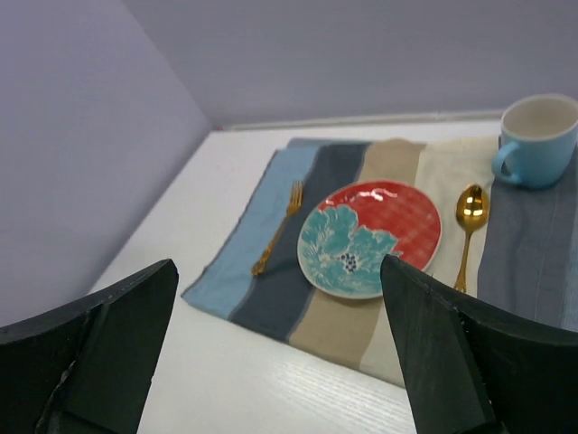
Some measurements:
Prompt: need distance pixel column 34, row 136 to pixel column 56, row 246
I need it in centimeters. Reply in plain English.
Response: Between pixel column 34, row 136 and pixel column 56, row 246, the distance is 23 centimeters.

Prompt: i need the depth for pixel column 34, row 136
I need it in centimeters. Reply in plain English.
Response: The distance from the camera to pixel column 34, row 136 is 70 centimeters.

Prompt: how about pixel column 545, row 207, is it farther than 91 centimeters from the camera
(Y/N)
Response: N.

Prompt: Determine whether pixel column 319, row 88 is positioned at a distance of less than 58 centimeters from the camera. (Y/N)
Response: N.

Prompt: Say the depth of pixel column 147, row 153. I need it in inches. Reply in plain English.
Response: In camera coordinates, pixel column 147, row 153 has a depth of 35 inches.

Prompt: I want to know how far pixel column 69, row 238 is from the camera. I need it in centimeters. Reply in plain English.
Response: Pixel column 69, row 238 has a depth from the camera of 77 centimeters.

